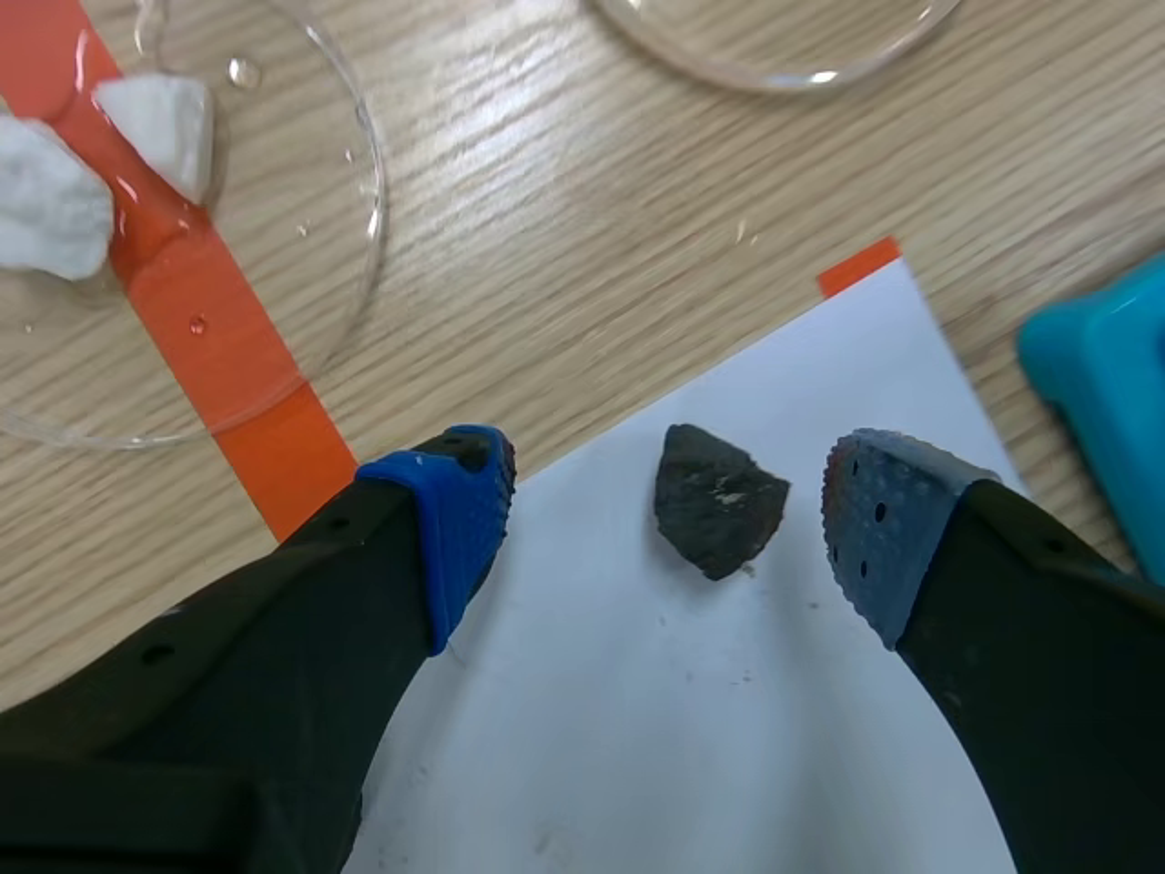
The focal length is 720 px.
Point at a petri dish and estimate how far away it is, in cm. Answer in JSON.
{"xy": [330, 274], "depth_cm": 13.5}
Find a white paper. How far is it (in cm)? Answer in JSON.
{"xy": [729, 767], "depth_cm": 14.4}
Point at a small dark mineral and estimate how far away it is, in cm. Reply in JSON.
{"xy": [719, 497], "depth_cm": 12.8}
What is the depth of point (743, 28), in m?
0.144
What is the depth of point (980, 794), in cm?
15.0
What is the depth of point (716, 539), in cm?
13.1
